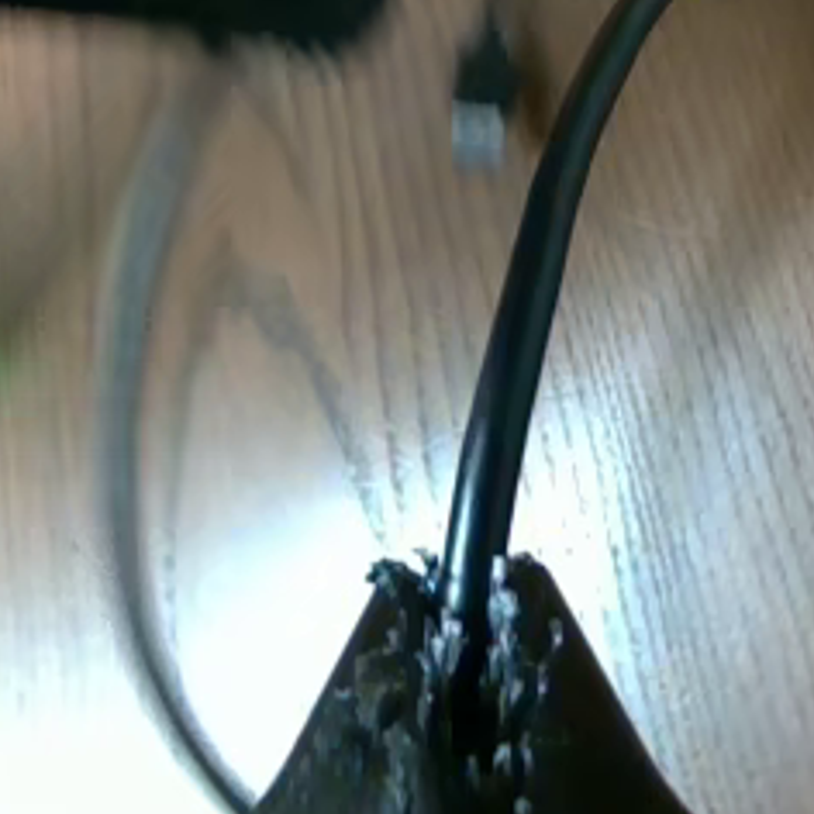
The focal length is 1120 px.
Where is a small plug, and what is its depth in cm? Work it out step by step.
Location: (488, 81)
Opposite edges: (486, 25), (486, 167)
Span in the image = 167 - 25 = 142 px
Real span ≈ 3.8 cm
Depth = focal length × real span / span in the image = 1120 × 3.8 / 142 = 30.0 cm
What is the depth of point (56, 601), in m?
0.329
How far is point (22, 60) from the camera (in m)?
0.385
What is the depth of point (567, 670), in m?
0.078
